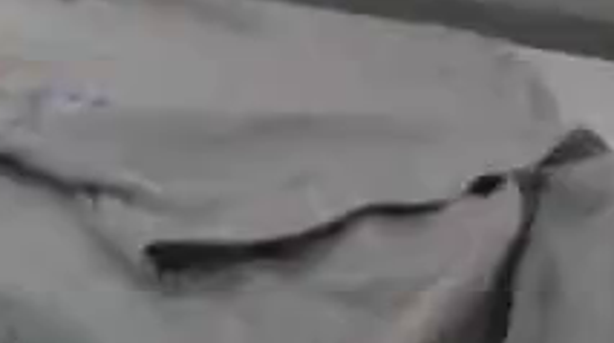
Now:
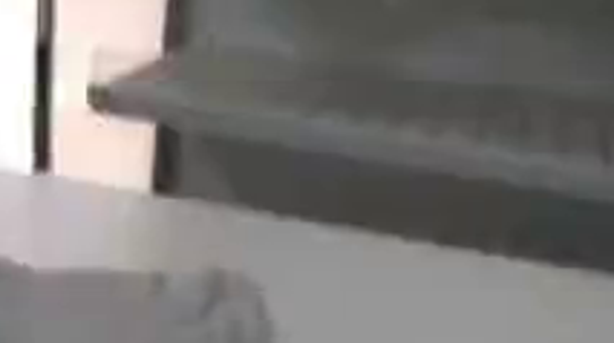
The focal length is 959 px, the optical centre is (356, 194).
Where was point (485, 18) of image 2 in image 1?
out of view
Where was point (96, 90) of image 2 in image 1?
out of view
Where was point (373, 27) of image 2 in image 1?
out of view
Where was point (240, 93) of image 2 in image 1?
out of view
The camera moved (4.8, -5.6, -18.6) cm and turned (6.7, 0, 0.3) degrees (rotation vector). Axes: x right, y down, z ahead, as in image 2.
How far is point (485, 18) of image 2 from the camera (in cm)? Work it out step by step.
Match in image 1: out of view, so can't triangulate
Depth by eye ≈ 154.6 cm
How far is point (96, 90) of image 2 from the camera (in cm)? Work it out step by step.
Match in image 1: out of view, so can't triangulate
Depth by eye ≈ 131.1 cm
